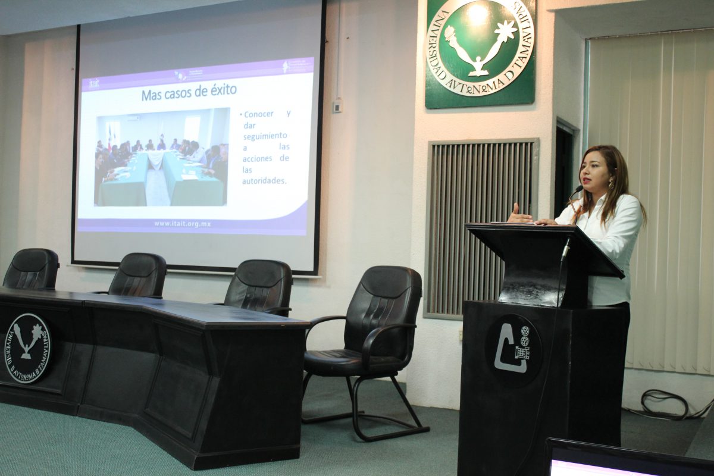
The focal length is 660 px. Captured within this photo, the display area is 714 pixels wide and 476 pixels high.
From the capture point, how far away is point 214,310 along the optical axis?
3354mm

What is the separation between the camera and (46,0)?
548cm

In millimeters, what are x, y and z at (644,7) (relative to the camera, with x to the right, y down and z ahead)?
(1734, -1390, 3957)

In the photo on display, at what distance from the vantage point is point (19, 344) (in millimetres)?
3828

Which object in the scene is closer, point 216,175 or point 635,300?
point 635,300

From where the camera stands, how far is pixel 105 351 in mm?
3680

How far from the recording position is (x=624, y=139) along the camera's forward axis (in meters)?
4.41

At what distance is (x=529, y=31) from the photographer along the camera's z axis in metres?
4.09

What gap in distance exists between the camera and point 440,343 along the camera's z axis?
14.1 ft

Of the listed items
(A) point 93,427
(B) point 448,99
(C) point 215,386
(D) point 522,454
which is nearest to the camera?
(D) point 522,454

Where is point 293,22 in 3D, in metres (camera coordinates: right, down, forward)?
(-0.53, -1.80, 5.48)

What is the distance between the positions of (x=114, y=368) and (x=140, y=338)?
259 millimetres

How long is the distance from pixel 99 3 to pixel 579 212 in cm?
460

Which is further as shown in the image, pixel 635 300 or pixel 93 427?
pixel 635 300

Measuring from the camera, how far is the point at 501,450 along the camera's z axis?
215 centimetres

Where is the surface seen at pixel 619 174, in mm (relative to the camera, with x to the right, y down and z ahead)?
(999, -242, 2502)

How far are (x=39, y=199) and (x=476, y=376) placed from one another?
5991 millimetres

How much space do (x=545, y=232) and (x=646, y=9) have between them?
2628 millimetres

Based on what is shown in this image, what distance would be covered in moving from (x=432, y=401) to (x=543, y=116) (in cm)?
195

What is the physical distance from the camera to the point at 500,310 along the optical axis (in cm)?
219

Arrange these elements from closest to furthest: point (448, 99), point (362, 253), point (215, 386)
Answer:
point (215, 386), point (448, 99), point (362, 253)

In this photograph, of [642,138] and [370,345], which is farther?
[642,138]

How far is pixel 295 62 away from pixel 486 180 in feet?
6.94
